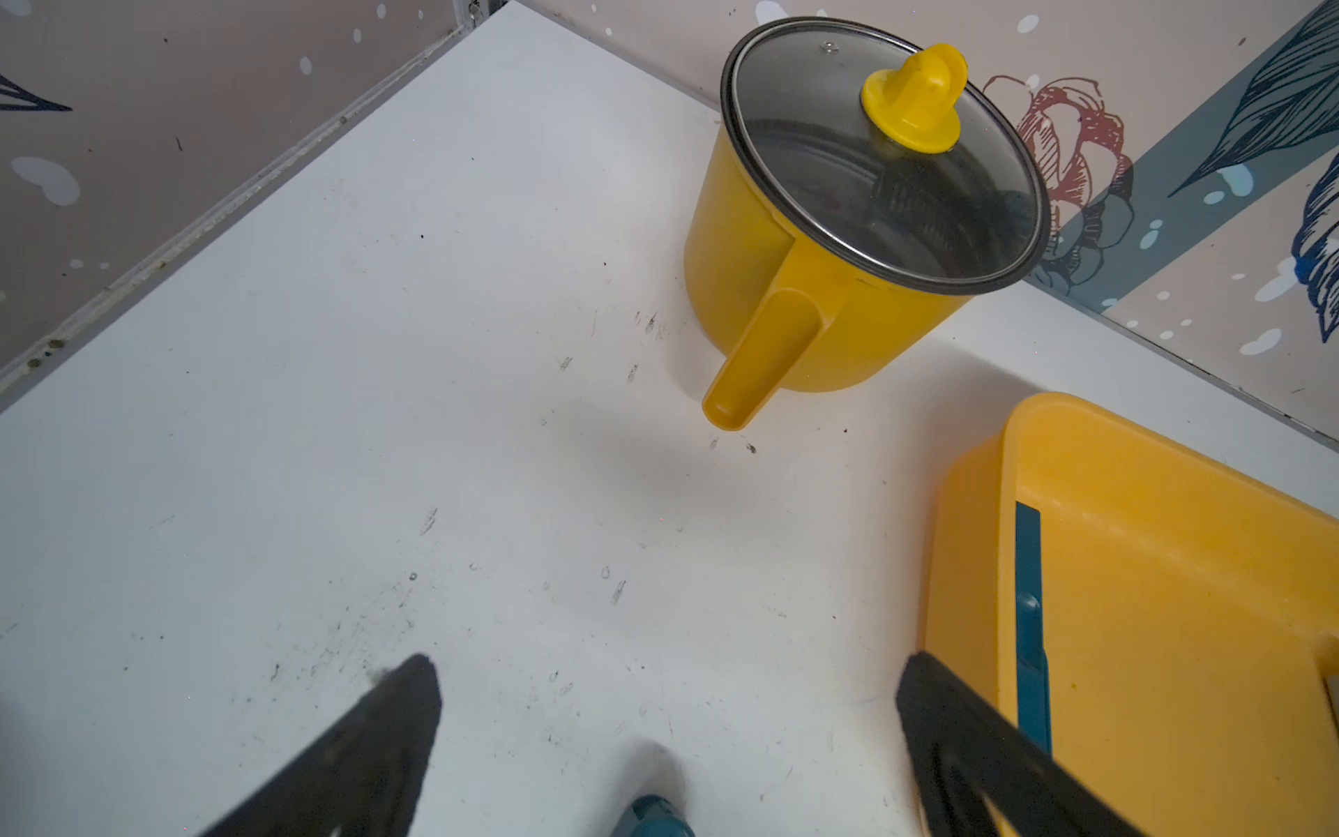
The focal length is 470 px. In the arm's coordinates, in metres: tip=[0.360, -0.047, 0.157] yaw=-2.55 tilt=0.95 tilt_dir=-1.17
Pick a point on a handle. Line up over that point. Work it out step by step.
Handle: pixel (811, 286)
Going straight down, the gripper lands at: (591, 663)
Error right in the picture ≈ 0.067 m
Error up in the picture ≈ 0.126 m
Picture right, in the arm's axes = (cos(yaw), sin(yaw)) = (cos(-2.55), sin(-2.55)) = (-0.830, -0.558)
Picture up, in the arm's axes = (-sin(yaw), cos(yaw)) = (0.558, -0.830)
Move = error right × picture right + error up × picture up = 0.067 × (-0.830, -0.558) + 0.126 × (0.558, -0.830) = (0.015, -0.142) m
New position = tip + move = (0.360, -0.047) + (0.015, -0.142) = (0.375, -0.189) m
Length of the move = √(0.015² + (-0.142)²) = 0.143 m
Lined up before the move (within 0.02 m)? 0.143 ≥ 0.02, so no
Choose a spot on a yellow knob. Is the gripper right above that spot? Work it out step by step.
Yellow knob: pixel (909, 97)
Going straight down, the gripper lands at: (591, 663)
Error right in the picture ≈ 0.107 m
Error up in the picture ≈ 0.204 m
Picture right, in the arm's axes = (cos(yaw), sin(yaw)) = (cos(-2.55), sin(-2.55)) = (-0.830, -0.558)
Picture up, in the arm's axes = (-sin(yaw), cos(yaw)) = (0.558, -0.830)
Move = error right × picture right + error up × picture up = 0.107 × (-0.830, -0.558) + 0.204 × (0.558, -0.830) = (0.025, -0.229) m
New position = tip + move = (0.360, -0.047) + (0.025, -0.229) = (0.385, -0.276) m
Length of the move = √(0.025² + (-0.229)²) = 0.230 m
Lined up (within 0.02 m)? 0.230 ≥ 0.02, so no
